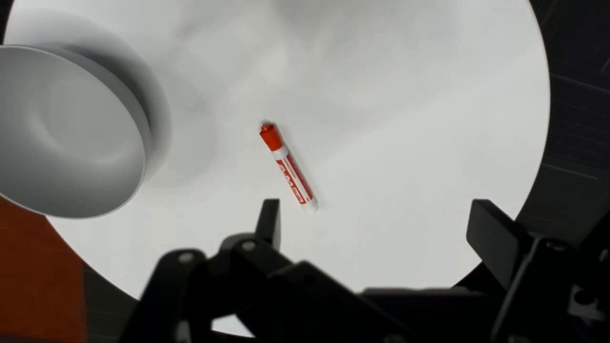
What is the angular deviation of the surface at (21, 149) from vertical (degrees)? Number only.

31

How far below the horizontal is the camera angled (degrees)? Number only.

59

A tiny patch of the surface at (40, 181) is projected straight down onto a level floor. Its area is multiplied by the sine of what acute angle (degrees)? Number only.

18

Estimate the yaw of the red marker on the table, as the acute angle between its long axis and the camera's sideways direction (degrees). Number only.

64

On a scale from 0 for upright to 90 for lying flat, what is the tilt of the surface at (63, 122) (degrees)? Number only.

87

